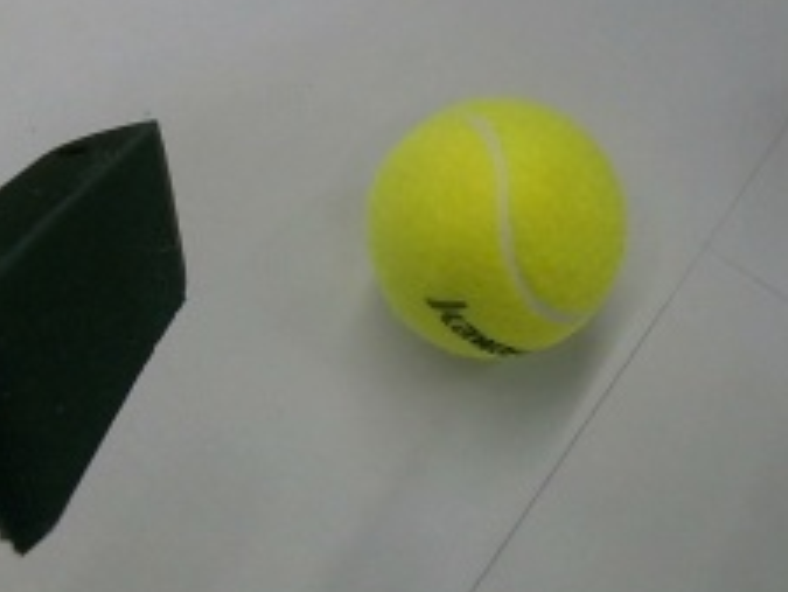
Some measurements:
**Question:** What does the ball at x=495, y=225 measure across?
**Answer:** I'd say 6 centimetres.

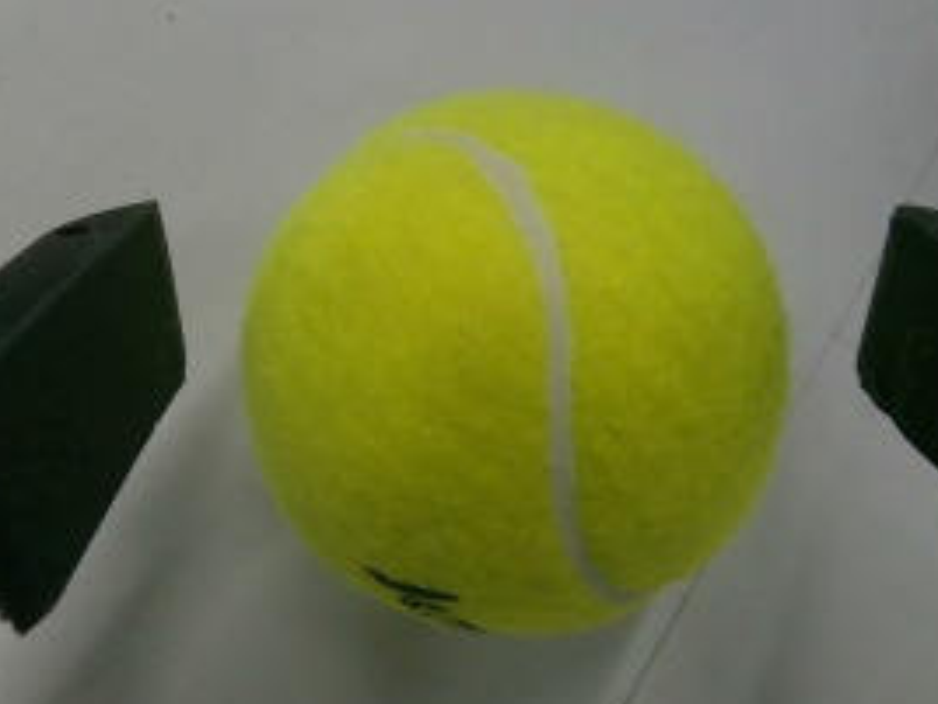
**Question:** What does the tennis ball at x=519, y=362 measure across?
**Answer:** I'd say 6 centimetres.

